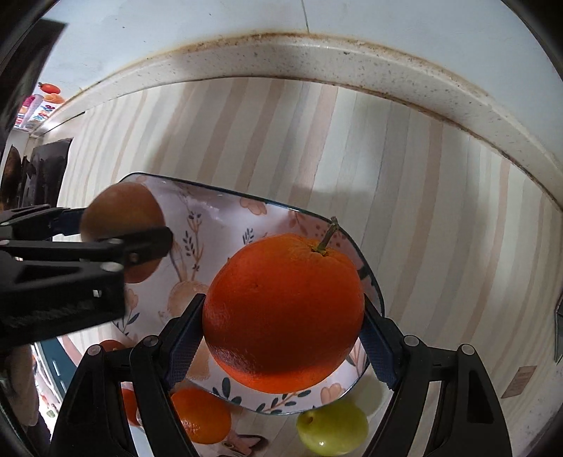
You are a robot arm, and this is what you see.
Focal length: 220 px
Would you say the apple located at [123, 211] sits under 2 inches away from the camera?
no
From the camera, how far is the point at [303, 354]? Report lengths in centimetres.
Its depth is about 7.6 centimetres.
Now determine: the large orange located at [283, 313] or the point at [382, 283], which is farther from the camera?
The point at [382, 283] is further.
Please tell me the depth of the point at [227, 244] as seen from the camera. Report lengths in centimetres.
Depth: 15.8 centimetres.
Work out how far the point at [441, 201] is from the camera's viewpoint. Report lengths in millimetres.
The camera is 130 millimetres from the point at [441, 201].
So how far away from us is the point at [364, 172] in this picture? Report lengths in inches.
Depth: 5.7 inches.
